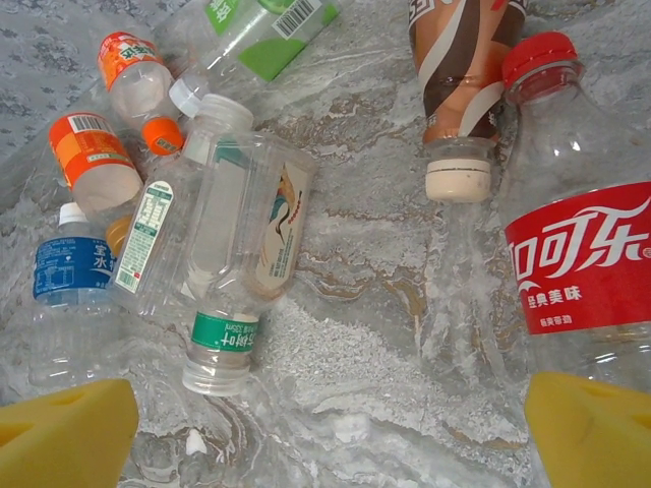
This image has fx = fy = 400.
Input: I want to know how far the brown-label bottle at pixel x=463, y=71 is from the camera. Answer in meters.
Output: 0.190
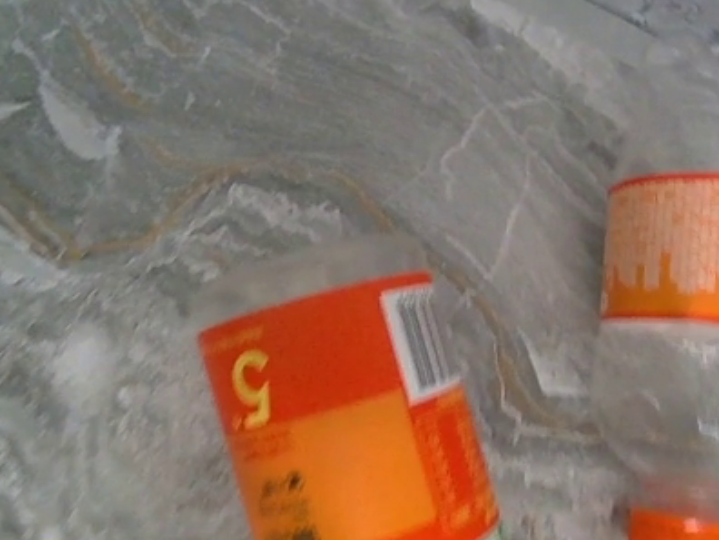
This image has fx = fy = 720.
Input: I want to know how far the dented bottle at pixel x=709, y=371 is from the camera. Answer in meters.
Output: 0.177
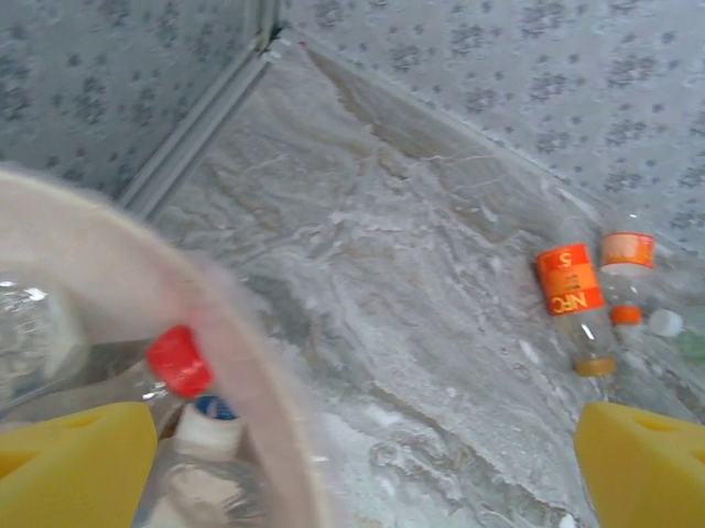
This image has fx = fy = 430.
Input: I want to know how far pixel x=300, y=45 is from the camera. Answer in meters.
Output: 0.581
